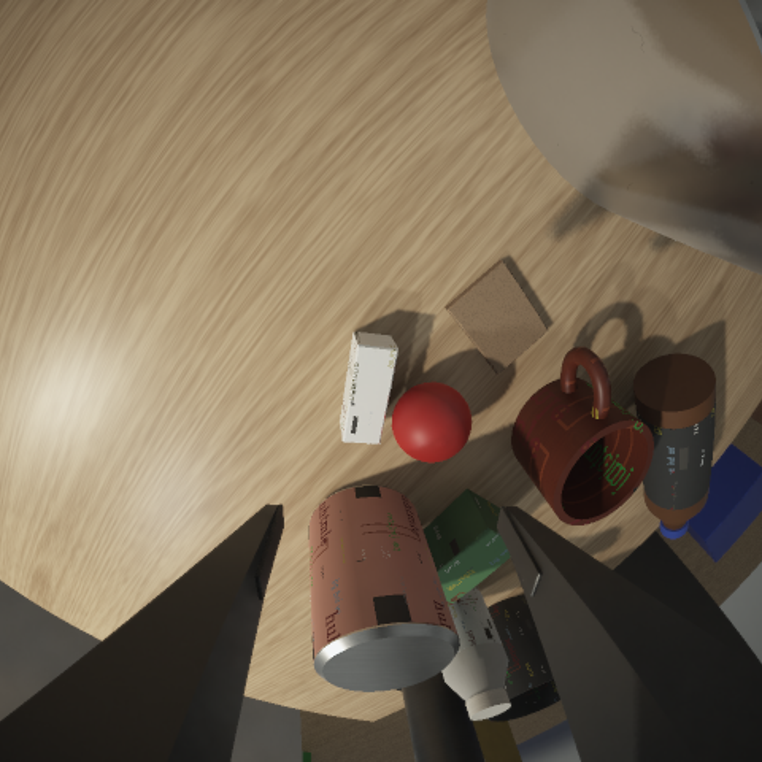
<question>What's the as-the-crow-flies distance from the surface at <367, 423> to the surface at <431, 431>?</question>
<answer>0.034 m</answer>
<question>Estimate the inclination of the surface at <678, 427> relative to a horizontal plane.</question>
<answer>40°</answer>
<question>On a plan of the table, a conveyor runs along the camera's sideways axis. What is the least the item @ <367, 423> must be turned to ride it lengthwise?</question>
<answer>80°</answer>
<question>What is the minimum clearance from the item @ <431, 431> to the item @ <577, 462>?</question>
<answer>0.044 m</answer>
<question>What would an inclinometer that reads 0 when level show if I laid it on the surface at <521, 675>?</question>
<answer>89°</answer>
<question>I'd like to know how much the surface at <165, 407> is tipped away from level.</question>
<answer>0°</answer>
